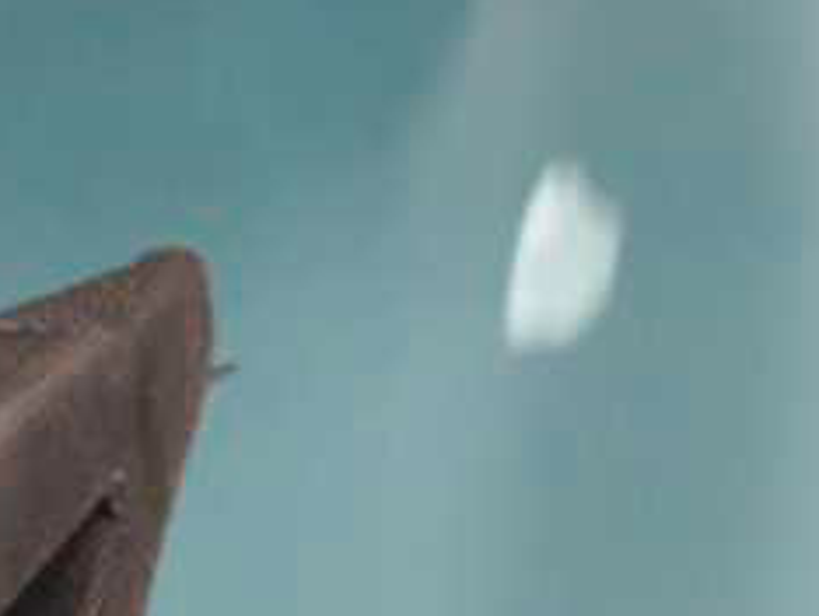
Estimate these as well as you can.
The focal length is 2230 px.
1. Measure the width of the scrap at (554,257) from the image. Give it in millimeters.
Just about 13 mm.
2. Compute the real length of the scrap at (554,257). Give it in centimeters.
That's around 2.2 cm.
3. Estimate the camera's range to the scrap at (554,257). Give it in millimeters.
265 mm, roughly.
